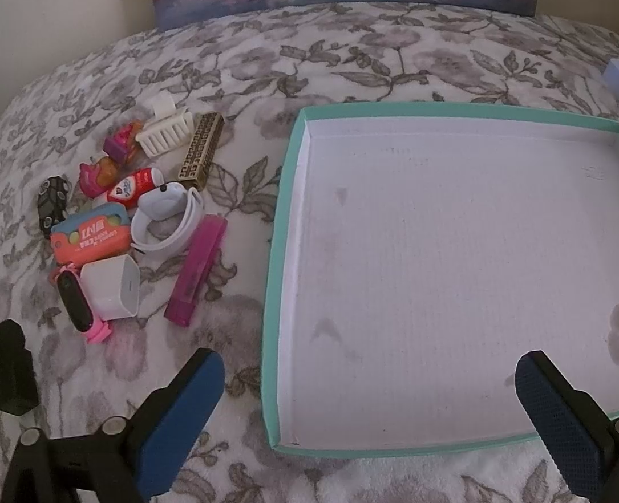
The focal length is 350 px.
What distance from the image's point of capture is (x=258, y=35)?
0.386 m

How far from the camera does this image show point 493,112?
0.759 ft

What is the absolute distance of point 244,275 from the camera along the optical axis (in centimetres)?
23.1

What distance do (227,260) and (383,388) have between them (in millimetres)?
132

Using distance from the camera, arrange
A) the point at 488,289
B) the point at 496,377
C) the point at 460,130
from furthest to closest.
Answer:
the point at 460,130
the point at 488,289
the point at 496,377

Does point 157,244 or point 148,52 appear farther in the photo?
point 148,52

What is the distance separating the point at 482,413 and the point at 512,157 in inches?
7.51

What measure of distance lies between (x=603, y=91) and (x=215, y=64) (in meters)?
0.455

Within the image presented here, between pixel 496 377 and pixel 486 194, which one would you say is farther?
pixel 486 194

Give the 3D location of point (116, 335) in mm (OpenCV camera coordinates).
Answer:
(-145, 61, 227)

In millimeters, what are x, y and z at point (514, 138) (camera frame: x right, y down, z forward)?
(165, -94, 241)

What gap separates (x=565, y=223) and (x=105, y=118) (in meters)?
0.495

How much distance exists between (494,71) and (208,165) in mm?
294

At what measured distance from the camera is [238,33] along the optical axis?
403mm

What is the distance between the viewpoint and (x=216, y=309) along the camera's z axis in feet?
0.732

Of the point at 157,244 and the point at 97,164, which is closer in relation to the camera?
the point at 157,244

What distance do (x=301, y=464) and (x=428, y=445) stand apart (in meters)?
0.070

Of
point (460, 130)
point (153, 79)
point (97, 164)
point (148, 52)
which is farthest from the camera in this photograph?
point (148, 52)

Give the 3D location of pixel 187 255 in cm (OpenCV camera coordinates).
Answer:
(-8.6, 0.3, 23.6)

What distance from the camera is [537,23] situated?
33.9cm

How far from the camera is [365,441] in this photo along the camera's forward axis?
0.168 metres

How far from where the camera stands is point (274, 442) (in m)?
0.166

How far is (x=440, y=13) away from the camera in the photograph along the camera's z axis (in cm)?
36.2
